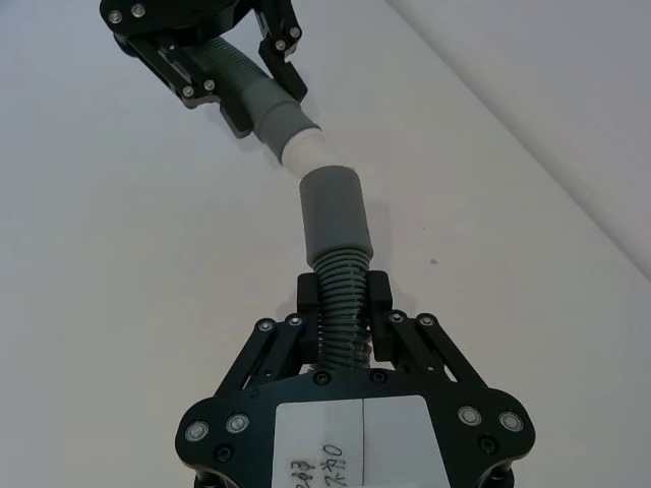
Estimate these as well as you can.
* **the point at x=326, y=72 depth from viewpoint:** 0.364 meters
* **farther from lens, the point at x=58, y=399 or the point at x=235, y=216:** The point at x=235, y=216
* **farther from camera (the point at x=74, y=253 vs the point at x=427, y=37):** The point at x=427, y=37
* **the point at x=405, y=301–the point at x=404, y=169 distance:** 0.112 meters
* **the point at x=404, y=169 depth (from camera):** 0.324 meters
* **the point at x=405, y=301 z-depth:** 0.275 meters
